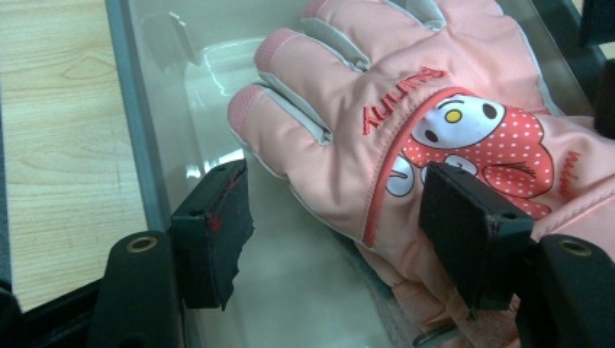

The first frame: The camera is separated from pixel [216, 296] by 7 cm.
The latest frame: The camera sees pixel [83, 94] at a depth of 19 cm.
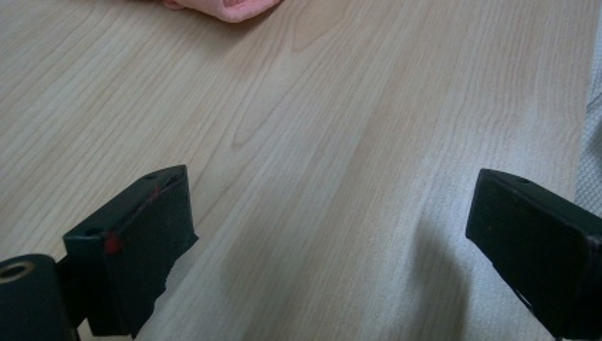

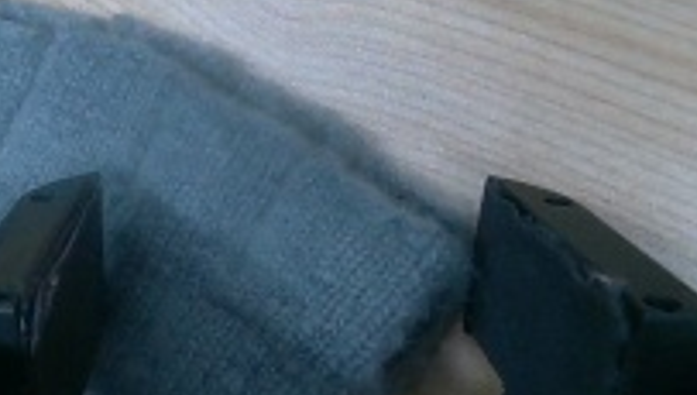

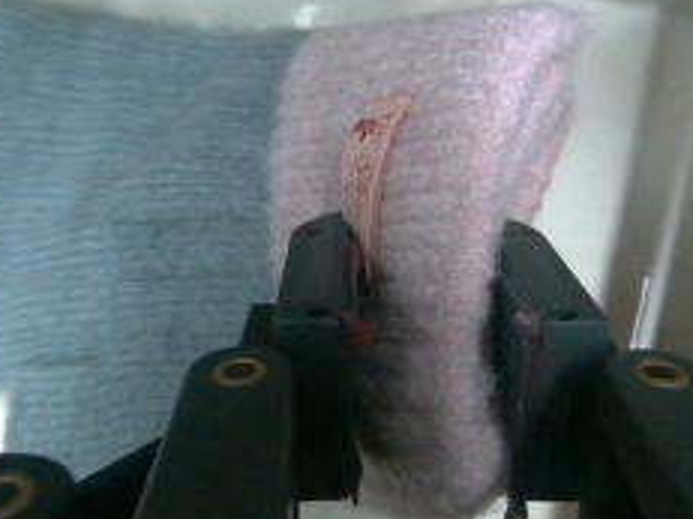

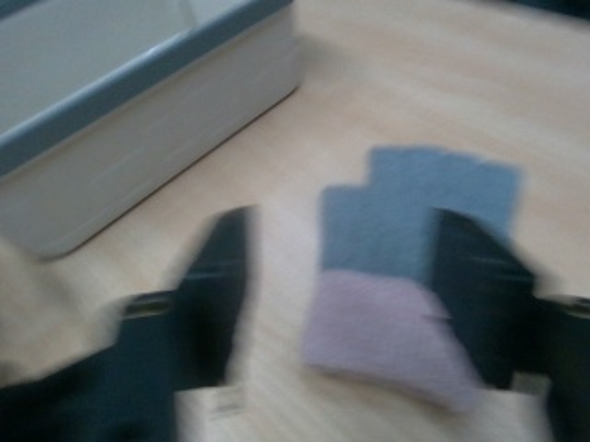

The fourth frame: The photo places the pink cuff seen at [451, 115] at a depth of 10 cm.
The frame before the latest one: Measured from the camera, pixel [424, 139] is 10 cm away.
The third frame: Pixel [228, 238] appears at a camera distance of 9 cm.
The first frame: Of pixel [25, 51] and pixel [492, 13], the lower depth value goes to pixel [492, 13].
